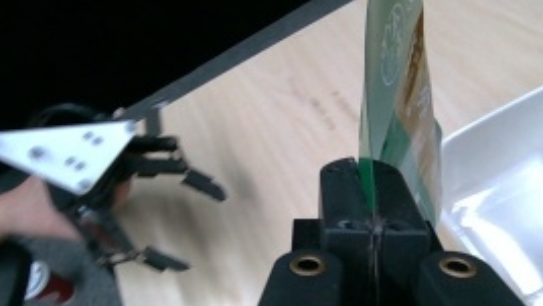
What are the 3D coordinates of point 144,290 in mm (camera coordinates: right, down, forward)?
(-119, 132, 430)

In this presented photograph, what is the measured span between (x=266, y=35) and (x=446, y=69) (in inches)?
38.97

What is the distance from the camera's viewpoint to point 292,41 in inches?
21.48

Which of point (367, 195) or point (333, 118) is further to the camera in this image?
point (333, 118)

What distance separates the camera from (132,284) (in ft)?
1.44

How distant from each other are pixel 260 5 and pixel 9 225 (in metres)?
1.02

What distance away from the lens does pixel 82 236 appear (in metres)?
0.36

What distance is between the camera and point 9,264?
44.4cm

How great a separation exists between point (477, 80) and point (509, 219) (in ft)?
0.51

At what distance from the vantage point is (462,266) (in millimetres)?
70

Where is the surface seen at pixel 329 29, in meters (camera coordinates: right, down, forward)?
(0.072, -0.151, 0.537)

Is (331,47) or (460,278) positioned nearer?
(460,278)

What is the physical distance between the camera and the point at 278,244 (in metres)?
0.41

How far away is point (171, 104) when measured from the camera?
0.55m

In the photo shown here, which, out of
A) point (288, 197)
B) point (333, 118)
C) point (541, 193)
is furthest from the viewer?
point (333, 118)

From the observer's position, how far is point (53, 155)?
306mm

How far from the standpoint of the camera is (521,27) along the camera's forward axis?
449 millimetres

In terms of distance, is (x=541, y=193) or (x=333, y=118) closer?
(x=541, y=193)

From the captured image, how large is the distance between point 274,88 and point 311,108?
0.188 ft

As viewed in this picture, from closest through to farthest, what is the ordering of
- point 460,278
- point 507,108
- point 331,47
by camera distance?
point 460,278, point 507,108, point 331,47

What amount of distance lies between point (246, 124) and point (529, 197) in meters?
0.29

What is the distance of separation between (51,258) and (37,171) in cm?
115.7

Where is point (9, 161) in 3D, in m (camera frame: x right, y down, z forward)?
(-0.167, 0.005, 0.297)
